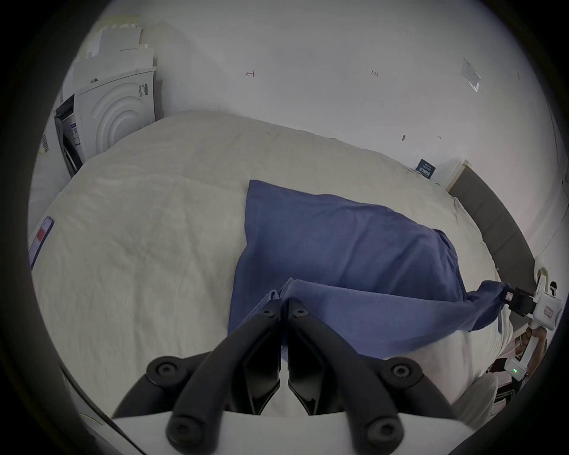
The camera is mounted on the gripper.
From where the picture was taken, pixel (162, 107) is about 30 in away.
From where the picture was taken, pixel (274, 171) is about 17 in away.
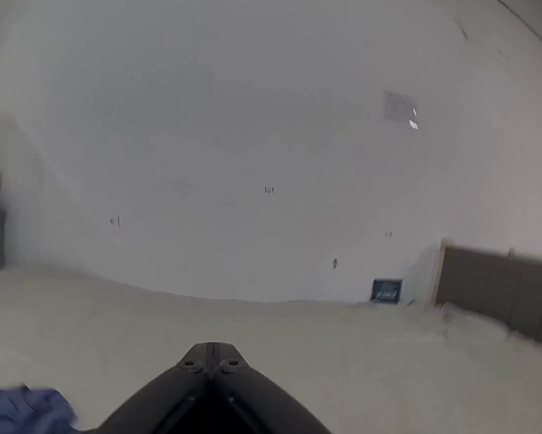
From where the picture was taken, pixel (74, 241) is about 40 in away.
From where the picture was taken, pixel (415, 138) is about 53 in away.
